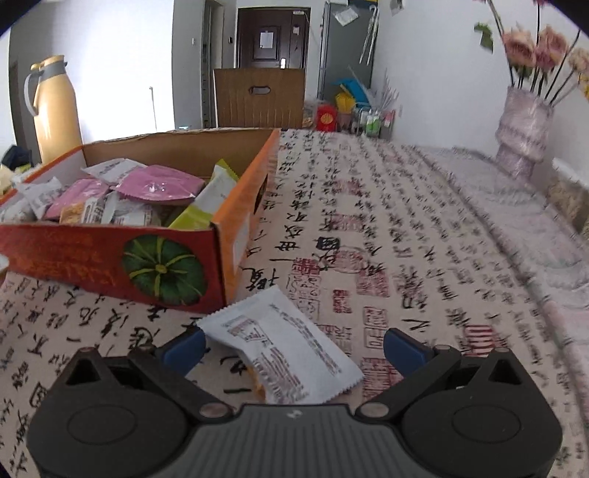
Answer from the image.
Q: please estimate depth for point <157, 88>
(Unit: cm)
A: About 205.1 cm from the camera.
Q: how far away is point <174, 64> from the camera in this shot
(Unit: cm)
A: Its depth is about 197.5 cm.
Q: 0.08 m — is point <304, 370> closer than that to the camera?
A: No
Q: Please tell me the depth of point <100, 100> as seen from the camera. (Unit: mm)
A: Looks like 2028 mm.
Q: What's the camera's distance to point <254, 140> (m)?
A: That's 0.307 m.
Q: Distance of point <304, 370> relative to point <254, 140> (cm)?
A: Roughly 27.4 cm in a straight line.
